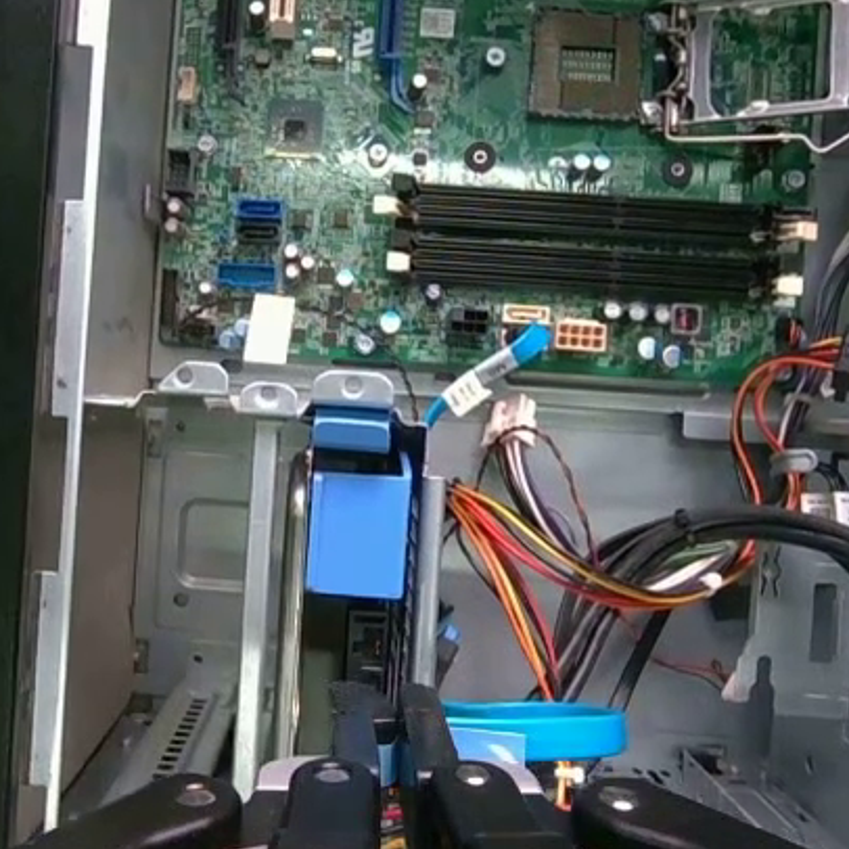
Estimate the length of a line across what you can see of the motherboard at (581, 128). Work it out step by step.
Real size: about 24.1 cm
Endpoints: (171, 108), (805, 140)
Size in pixels = sqrt((805 - 171)^2 + (140 - 108)^2) = 635 px
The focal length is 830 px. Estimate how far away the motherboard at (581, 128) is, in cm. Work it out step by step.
Distance = focal length * real size / size in pixels = 830 * 24.1 / 635 = 31.5 cm
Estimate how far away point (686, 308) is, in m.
0.307
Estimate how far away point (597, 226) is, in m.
0.308
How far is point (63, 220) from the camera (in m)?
0.169
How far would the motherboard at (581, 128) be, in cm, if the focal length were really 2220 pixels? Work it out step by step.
Distance = focal length * real size / size in pixels = 2220 * 24.1 / 635 = 84.3 cm
